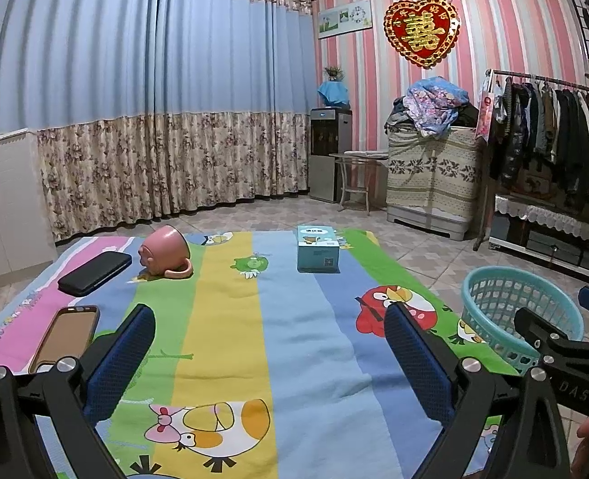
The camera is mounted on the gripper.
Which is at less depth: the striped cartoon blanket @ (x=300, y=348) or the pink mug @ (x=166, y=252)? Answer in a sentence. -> Comparing the striped cartoon blanket @ (x=300, y=348) with the pink mug @ (x=166, y=252), the nearer to the camera is the striped cartoon blanket.
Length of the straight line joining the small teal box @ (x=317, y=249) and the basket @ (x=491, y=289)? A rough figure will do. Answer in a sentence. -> The straight-line distance between the small teal box @ (x=317, y=249) and the basket @ (x=491, y=289) is 36cm.
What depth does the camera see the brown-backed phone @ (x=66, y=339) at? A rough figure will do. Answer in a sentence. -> The range from the camera to the brown-backed phone @ (x=66, y=339) is 26cm.
